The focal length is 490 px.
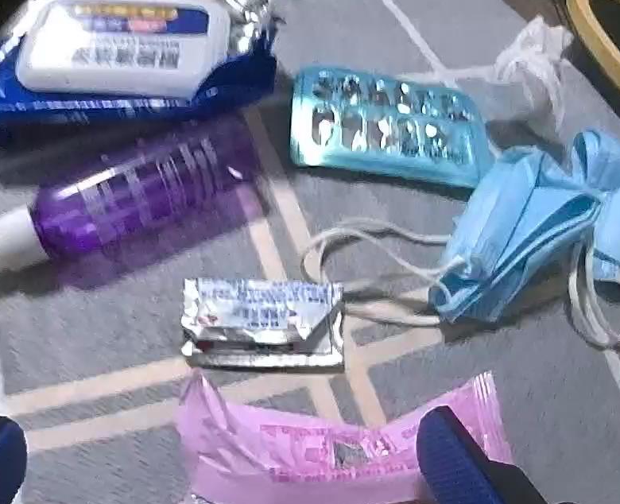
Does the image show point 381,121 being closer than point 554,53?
Yes

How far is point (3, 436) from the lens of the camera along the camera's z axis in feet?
0.277

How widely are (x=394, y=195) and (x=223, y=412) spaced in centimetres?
12.3

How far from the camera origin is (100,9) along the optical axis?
19.9cm

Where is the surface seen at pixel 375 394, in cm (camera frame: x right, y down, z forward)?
(2.5, 5.0, 17.0)

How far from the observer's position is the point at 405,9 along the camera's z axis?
0.293m

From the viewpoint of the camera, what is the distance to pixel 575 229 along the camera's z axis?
181mm

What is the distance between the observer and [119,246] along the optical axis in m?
0.185

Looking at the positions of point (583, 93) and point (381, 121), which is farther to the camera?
point (583, 93)

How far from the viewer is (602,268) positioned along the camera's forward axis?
7.80 inches

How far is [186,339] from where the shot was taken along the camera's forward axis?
0.167 m

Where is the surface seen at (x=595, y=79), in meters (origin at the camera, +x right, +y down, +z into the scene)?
(0.203, -0.120, 0.283)

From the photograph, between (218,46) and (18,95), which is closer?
(18,95)

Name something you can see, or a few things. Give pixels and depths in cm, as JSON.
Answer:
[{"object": "teal blister pack", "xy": [391, 127], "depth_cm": 22.1}, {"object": "purple spray bottle", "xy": [129, 203], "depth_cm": 16.8}, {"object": "pink wrapper", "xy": [304, 465], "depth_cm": 13.3}, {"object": "silver sachet", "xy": [264, 314], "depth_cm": 16.9}, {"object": "white tissue", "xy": [534, 71], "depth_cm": 22.5}]

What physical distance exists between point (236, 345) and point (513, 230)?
11.6cm

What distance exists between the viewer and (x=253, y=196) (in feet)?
0.673

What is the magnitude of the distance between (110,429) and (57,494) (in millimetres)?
30

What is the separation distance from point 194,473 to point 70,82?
0.167 meters
